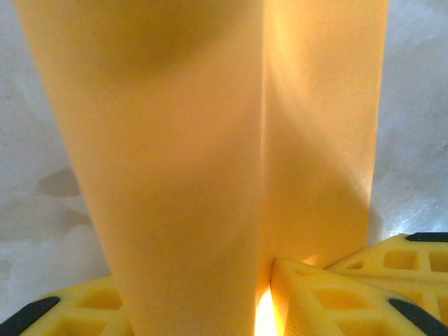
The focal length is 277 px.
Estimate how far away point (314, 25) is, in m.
0.067
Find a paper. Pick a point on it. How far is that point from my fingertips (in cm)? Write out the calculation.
Where the fingertips would meet: at (221, 270), depth ≈ 9.4 cm
Paper: at (190, 140), depth ≈ 6.2 cm
Forward = object depth − fingertip depth = 6.2 − 9.4 = -3.2 cm
Right of the fingertips ≈ -0.7 cm
Down from the fingertips ≈ -4.1 cm
Total distance = √(forward² + right² + down²) = √((-3.2)² + (-0.7)² + (-4.1)²) = 5.2 cm
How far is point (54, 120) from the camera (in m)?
0.062
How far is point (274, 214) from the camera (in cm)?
8.4
